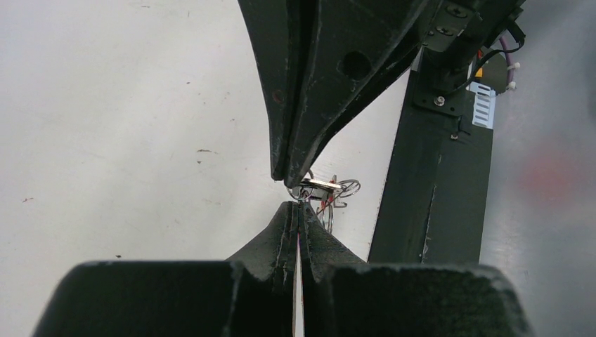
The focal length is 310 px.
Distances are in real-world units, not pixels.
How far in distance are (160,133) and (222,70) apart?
12.4cm

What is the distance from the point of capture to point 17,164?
380 millimetres

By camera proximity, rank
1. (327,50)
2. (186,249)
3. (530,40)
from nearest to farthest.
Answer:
(327,50)
(186,249)
(530,40)

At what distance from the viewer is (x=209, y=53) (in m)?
0.444

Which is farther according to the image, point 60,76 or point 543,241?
point 60,76

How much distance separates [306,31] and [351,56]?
0.015 m

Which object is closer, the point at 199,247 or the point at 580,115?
the point at 199,247

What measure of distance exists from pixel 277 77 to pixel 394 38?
0.040 metres

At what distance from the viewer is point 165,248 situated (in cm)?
35.3

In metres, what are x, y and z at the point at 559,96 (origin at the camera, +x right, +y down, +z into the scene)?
(0.380, -0.110, 0.444)

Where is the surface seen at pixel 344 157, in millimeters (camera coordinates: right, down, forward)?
(55, -18, 399)

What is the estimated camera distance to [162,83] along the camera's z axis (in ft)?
1.395

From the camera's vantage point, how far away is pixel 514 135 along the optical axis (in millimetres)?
419

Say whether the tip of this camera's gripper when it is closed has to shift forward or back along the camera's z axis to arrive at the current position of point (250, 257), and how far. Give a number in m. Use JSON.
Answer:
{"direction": "back", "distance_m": 0.069}

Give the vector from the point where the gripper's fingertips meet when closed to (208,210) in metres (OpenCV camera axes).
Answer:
(-0.112, 0.030, 0.220)

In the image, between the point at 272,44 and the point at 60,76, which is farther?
the point at 60,76

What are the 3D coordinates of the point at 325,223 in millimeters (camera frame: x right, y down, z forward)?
(28, 64, 371)

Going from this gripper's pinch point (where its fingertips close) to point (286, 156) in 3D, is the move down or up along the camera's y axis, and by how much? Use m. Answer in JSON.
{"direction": "up", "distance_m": 0.024}

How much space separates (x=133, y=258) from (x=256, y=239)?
0.320 m

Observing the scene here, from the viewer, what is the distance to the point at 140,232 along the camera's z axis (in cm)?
35.8

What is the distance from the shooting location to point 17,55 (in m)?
0.433

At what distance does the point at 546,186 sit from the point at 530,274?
121 millimetres

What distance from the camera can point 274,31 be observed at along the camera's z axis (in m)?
0.083

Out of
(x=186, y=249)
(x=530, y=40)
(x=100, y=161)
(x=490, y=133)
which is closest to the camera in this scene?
(x=186, y=249)

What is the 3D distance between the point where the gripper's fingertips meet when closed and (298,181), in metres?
0.018

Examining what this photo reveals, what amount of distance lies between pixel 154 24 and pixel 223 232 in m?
0.336

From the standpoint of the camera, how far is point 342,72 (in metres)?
0.080
